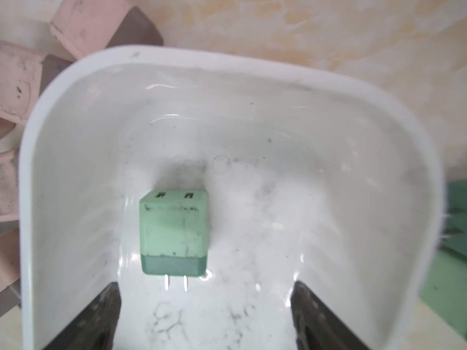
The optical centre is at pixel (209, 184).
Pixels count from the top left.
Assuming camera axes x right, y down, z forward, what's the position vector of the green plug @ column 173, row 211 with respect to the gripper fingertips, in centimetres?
[-2.0, -3.5, 2.5]

